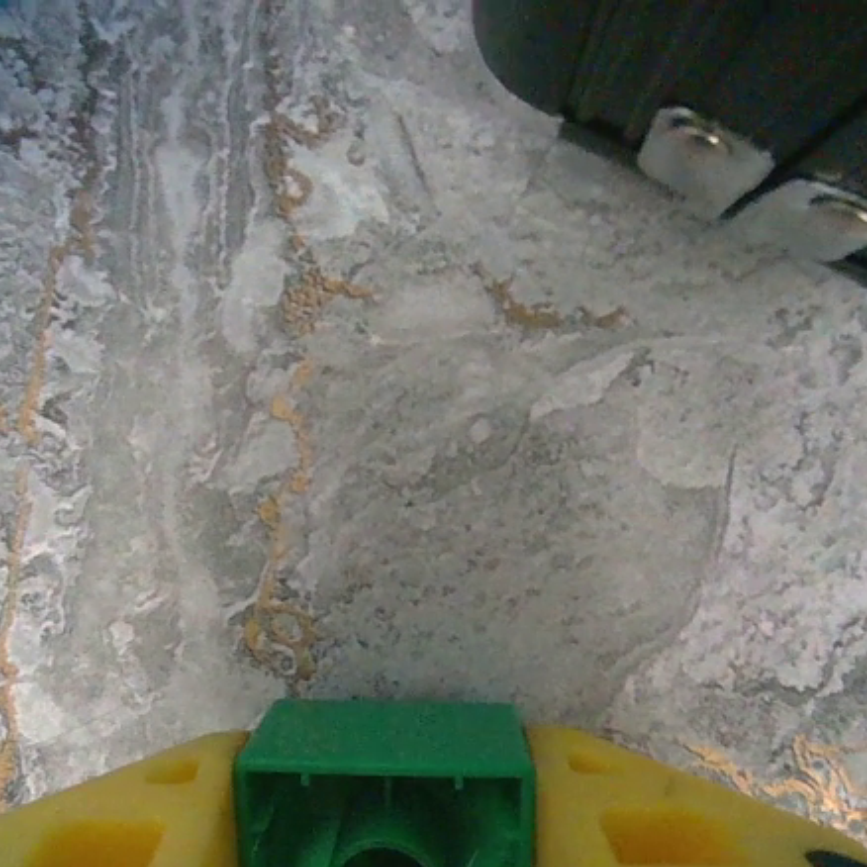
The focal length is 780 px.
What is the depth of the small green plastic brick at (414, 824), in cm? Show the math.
Actual size: about 3.2 cm
Opposite edges: (238, 824), (533, 824)
Apparent size = 533 - 238 = 295 px
Depth = focal length * actual size / apparent size = 780 * 3.2 / 295 = 8.5 cm
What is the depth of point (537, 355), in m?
0.099
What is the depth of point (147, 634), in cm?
10.7
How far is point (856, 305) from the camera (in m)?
0.095
